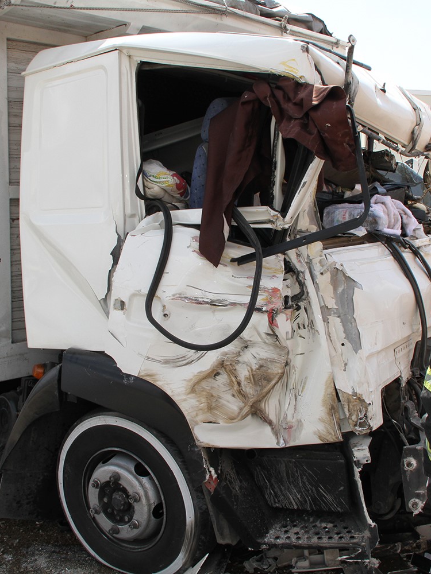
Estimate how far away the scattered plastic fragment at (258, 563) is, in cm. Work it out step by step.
Edge pixels: (243, 564), (276, 562)
True size ≈ 14.8 cm
Size in the image = √((276 - 243)² + (564 - 562)²) = 33 px
Focal length ≈ 610 px
Depth = focal length · true size / size in the image = 610 · 14.8 / 33 = 273.6 cm
